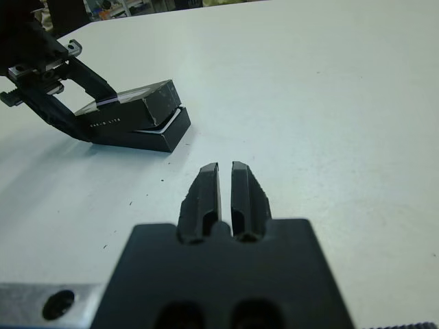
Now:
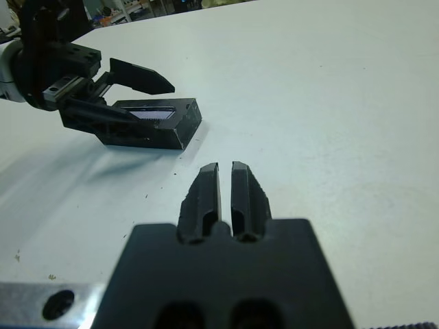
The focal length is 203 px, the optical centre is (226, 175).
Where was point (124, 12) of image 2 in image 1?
[124, 6]
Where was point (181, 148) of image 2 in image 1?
[169, 151]
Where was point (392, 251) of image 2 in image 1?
[384, 274]
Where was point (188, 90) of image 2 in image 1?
[182, 90]
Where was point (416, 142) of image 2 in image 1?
[413, 157]
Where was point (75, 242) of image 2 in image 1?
[53, 250]
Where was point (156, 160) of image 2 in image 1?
[142, 163]
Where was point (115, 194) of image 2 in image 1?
[98, 199]
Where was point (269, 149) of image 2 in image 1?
[262, 157]
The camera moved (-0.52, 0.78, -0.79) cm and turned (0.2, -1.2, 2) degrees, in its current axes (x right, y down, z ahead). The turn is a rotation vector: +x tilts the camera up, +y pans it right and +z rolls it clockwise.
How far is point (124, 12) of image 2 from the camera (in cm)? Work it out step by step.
Same point in image 1: (124, 6)
Lens distortion: small
With the camera's turn undone = (124, 6) rotated by (-0.2, 1.2, -2) degrees = (124, 12)
Parallax in x = 124 − 124 = 0 px, too small to triangulate
Depth by eye ≈ 334.0 cm
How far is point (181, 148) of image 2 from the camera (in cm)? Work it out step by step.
Same point in image 1: (169, 151)
Lens distortion: small
With the camera's turn undone = (169, 151) rotated by (-0.2, 1.2, -2) degrees = (173, 154)
Parallax in x = 173 − 181 = -8 px, too small to triangulate
Depth by eye ≈ 20.9 cm
